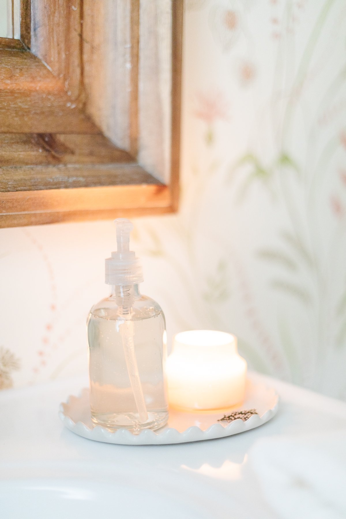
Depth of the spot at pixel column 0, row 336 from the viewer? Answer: The spot at pixel column 0, row 336 sits about 83.5 centimeters away.
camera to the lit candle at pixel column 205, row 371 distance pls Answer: The lit candle at pixel column 205, row 371 sits about 78.7 centimeters away.
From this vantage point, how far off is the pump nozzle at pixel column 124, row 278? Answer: I'd estimate 74.0 centimeters.
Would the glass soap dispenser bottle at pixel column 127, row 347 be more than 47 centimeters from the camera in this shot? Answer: yes
